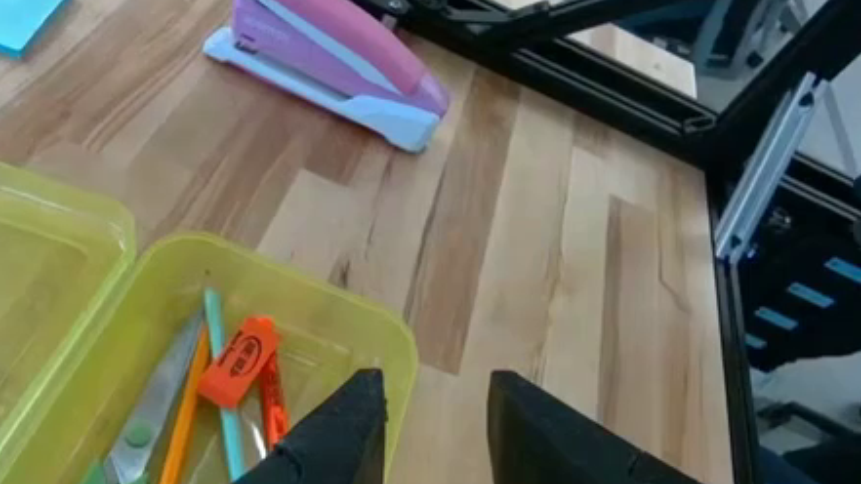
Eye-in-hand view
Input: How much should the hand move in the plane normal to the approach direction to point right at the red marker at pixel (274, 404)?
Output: Go 2.6 in to the left and 3.9 in down.
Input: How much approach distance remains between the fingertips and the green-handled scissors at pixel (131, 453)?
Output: Around 5.3 in forward.
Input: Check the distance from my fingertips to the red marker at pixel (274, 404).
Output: 8.1 in.
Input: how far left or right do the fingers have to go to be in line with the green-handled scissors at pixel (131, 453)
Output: Maybe 4.8 in to the left.
